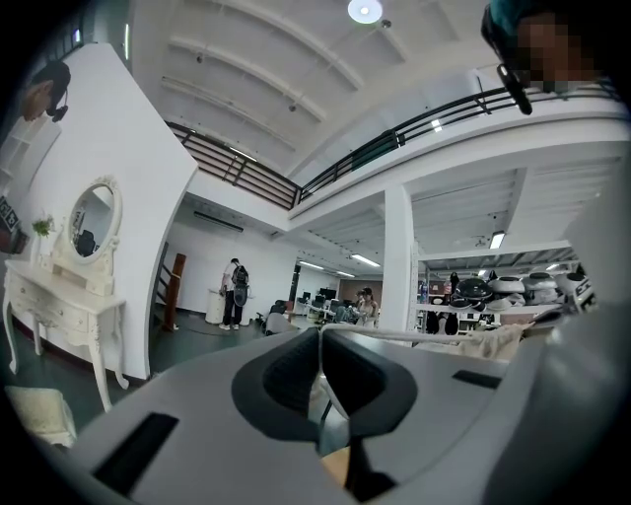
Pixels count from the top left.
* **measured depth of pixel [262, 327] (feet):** 11
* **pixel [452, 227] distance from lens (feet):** 7
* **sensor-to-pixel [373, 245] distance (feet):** 12
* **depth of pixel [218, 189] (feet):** 8
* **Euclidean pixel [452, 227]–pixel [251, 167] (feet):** 14
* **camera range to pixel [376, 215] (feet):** 8
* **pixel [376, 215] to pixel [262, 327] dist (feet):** 12
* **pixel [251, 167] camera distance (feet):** 9
